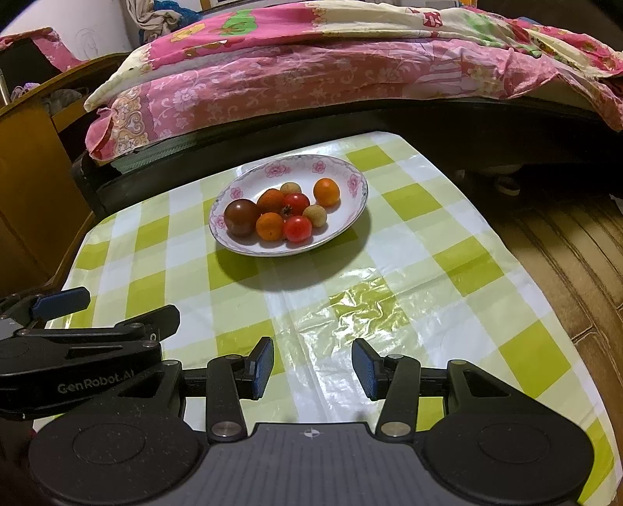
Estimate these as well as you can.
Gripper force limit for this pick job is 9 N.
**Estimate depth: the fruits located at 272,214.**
~29.5 cm

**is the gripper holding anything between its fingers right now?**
no, it's empty

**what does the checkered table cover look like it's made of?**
shiny plastic or vinyl

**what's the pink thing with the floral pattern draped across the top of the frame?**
It's a patterned blanket or bedding lying on a bed.

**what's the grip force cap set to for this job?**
9 N

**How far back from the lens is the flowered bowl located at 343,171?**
~34.0 cm

